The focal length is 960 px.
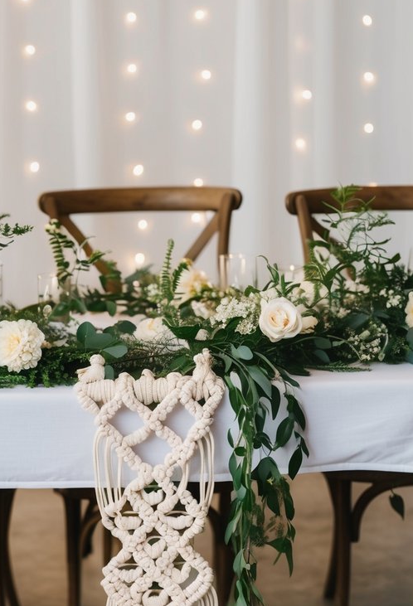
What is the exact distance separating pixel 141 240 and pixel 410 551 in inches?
62.8

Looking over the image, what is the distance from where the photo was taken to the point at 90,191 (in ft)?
9.12

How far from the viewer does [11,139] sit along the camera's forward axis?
12.0 ft

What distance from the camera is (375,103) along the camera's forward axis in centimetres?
396

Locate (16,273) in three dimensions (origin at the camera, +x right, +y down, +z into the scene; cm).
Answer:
(-75, -11, 372)

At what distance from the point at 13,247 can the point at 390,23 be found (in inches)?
69.7

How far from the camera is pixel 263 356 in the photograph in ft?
4.91

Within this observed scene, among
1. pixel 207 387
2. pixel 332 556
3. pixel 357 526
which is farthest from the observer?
pixel 332 556

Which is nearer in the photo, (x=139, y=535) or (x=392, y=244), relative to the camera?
(x=139, y=535)

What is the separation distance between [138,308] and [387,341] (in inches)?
26.4

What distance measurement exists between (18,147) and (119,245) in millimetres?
547

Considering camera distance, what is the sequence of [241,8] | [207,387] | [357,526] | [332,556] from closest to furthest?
1. [207,387]
2. [357,526]
3. [332,556]
4. [241,8]

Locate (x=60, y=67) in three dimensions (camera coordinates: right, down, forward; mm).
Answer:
(-571, -918, 3709)

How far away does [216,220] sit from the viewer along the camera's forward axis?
268 cm

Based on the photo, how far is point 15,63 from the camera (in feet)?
12.0

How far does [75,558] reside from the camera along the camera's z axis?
2125mm

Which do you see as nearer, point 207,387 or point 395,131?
point 207,387

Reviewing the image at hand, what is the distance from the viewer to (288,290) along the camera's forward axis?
5.40 feet

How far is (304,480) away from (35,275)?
1298 mm

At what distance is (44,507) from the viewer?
3.27 meters

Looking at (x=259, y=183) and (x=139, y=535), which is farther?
(x=259, y=183)

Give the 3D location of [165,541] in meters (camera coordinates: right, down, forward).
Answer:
(-0.06, 0.37, 1.47)

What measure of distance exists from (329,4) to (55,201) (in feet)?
5.43
